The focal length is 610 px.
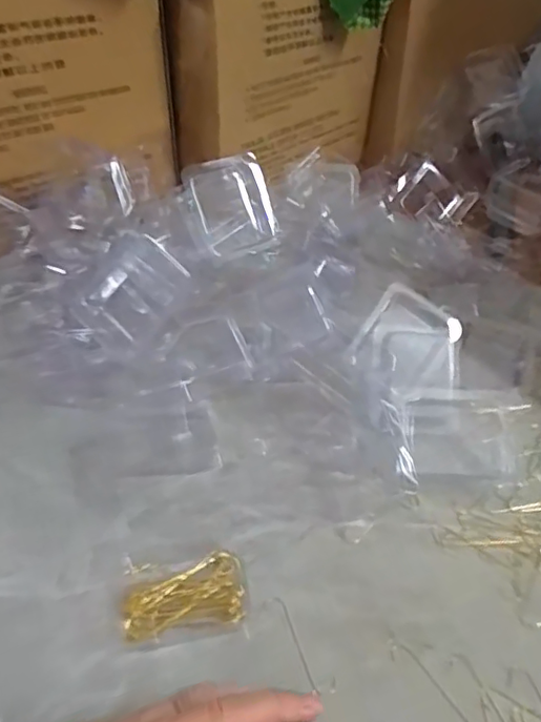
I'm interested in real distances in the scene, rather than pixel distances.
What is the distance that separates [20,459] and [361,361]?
10.90 inches

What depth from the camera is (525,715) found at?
1.147 feet

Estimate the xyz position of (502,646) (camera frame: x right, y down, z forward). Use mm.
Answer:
(146, 174, 377)

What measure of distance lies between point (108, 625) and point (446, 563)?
8.64 inches

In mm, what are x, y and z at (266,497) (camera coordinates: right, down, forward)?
(0, 97, 454)

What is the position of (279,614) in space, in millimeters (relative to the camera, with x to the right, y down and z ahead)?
(9, 156, 394)

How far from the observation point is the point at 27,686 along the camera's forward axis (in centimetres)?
36.4

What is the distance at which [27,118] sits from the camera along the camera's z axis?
23.17 inches

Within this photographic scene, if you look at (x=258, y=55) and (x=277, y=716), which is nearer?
(x=277, y=716)

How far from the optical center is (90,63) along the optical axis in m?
0.589

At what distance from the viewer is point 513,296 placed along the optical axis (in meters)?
0.619

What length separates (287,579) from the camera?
1.344 feet

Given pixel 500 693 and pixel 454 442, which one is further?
pixel 454 442

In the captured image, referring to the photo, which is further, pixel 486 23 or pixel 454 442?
pixel 486 23

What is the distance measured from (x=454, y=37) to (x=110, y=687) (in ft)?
2.648

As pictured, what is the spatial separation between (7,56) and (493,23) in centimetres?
63.3

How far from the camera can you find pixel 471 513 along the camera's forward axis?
1.463 ft

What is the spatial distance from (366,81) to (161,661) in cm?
70.3

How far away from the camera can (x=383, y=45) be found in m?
0.750

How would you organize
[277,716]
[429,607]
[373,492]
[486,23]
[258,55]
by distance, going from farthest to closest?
[486,23] > [258,55] > [373,492] > [429,607] > [277,716]

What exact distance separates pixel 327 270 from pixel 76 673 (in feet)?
1.273

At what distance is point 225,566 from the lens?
407mm

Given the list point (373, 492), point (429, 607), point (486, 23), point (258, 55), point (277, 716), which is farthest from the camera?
point (486, 23)
